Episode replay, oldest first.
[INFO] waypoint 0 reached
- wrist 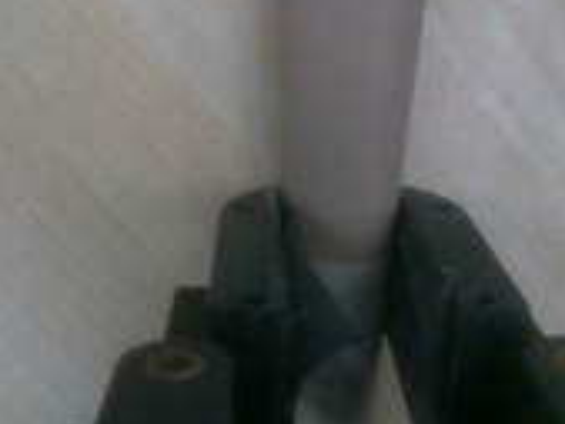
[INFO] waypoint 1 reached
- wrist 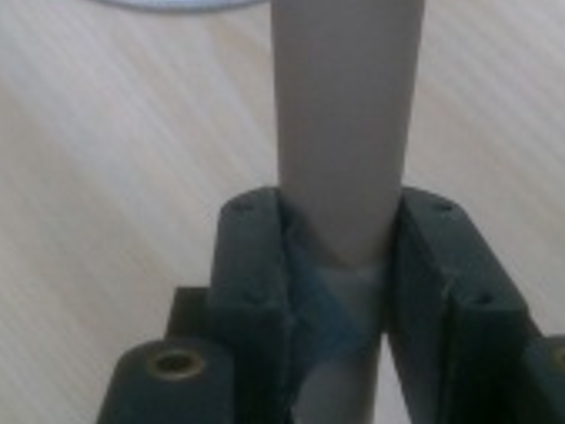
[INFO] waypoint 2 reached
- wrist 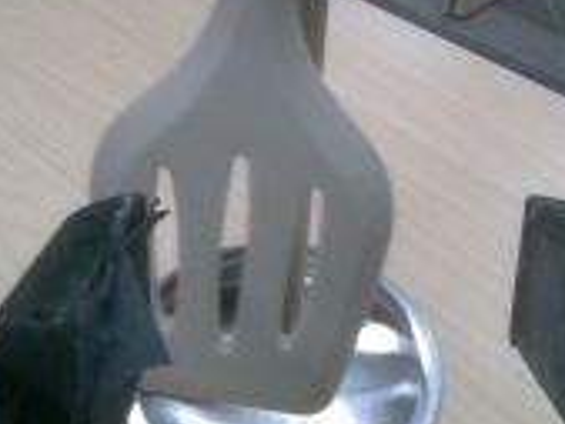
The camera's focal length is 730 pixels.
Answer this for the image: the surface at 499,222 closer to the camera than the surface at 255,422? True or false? false
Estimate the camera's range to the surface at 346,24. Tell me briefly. Estimated at 21.9 inches.
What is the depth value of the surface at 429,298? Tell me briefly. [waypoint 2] The depth is 14.3 inches.
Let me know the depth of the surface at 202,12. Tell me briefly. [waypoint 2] About 21.8 inches from the camera.
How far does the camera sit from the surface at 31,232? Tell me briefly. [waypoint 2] 15.0 inches.
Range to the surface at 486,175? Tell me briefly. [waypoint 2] 17.1 inches from the camera.
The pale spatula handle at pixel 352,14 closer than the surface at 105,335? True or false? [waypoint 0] true
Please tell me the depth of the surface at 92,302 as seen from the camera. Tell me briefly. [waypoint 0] Maybe 4.6 inches.
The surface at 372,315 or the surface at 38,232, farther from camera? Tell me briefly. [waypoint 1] The surface at 38,232, I'd say.
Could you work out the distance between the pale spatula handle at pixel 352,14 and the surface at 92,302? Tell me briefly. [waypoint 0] About 2.5 inches, straight-line.
